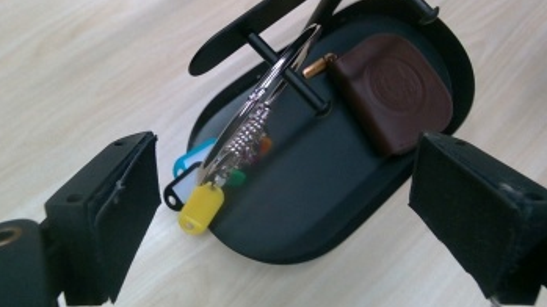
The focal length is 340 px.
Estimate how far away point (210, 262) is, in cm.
26.6
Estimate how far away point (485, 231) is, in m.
0.069
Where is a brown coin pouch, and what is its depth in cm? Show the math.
Location: (384, 77)
Opposite edges: (354, 115), (430, 67)
Size in pixels = √((430 − 354)² + (115 − 67)²) = 90 px
Actual size ≈ 8.6 cm
Distance = focal length × actual size / size in pixels = 340 × 8.6 / 90 = 32.5 cm
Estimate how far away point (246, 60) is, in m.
0.322
